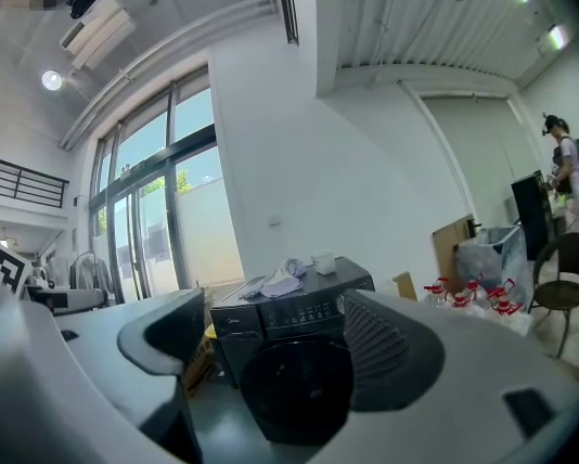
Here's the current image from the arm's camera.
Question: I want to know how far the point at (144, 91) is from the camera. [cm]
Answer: 194.2

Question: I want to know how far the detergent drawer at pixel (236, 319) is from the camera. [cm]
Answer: 54.3

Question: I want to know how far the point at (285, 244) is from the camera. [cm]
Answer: 140.7

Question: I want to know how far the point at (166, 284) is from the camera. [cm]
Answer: 192.1

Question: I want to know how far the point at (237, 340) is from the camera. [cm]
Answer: 53.9

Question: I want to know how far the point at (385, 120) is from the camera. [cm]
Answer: 135.4

